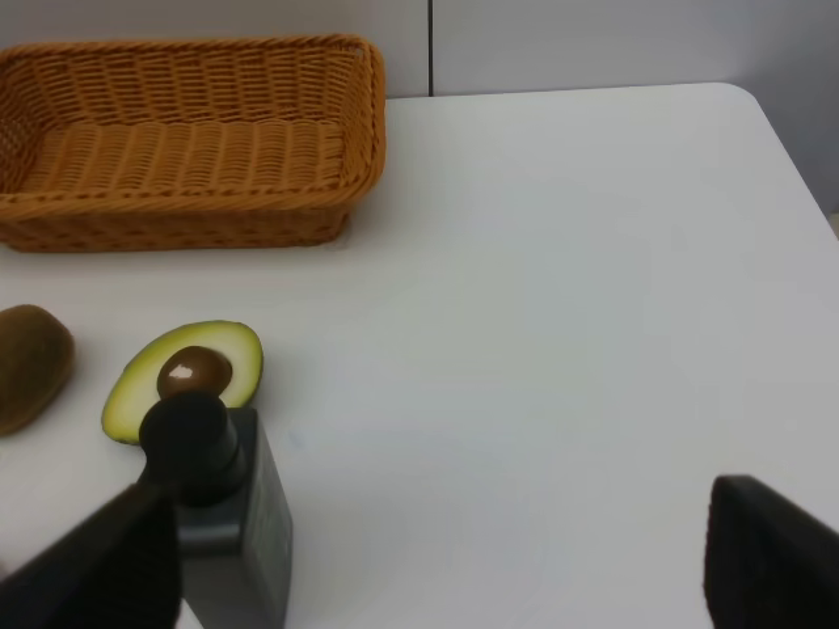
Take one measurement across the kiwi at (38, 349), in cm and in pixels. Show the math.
Physical span ≈ 6.5 cm
Opposite edges: (38, 307), (38, 417)
Span in pixels = 417 - 307 = 110 px
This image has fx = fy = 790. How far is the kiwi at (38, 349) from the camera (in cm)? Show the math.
Depth = focal length × physical span / span in pixels = 790 × 6.5 / 110 = 46.7 cm
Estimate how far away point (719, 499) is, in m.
0.11
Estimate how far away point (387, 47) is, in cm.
64.1
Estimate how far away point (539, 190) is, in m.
0.59
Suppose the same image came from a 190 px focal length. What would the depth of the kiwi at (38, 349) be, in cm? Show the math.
Depth = focal length × physical span / span in pixels = 190 × 6.5 / 110 = 11.2 cm
